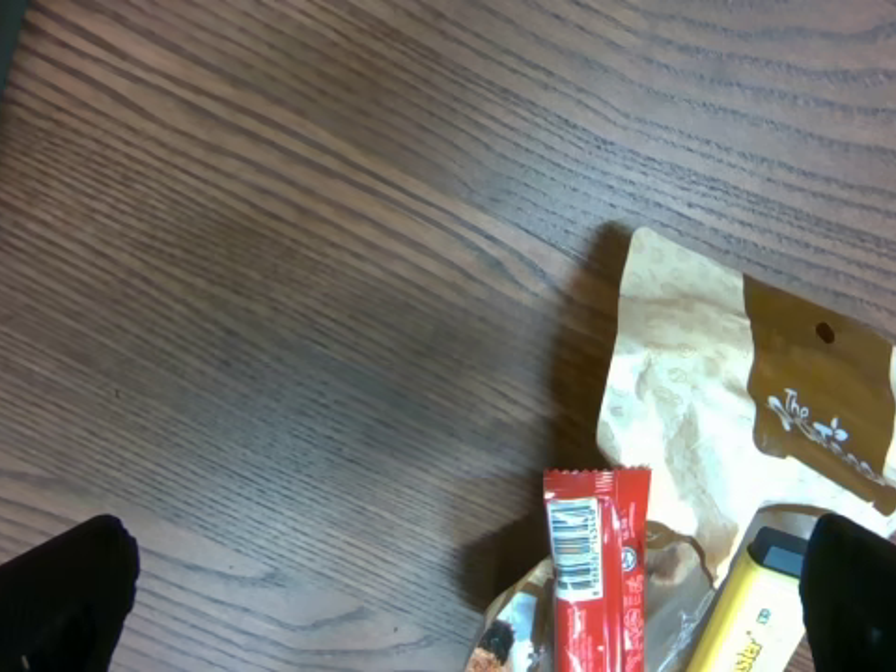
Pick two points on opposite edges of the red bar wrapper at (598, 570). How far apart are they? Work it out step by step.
Physical size ≈ 2.8 cm
Edge pixels: (555, 570), (643, 570)
Size in the image = 643 − 555 = 88 px
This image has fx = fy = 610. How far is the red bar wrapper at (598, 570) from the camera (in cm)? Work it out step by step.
Distance = focal length × physical size ÷ size in the image = 610 × 2.8 ÷ 88 = 19.4 cm
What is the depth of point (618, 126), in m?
0.207
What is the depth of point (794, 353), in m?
0.191
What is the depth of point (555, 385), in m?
0.227
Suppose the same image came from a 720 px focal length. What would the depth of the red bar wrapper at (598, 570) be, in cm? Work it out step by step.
Distance = focal length × physical size ÷ size in the image = 720 × 2.8 ÷ 88 = 22.9 cm
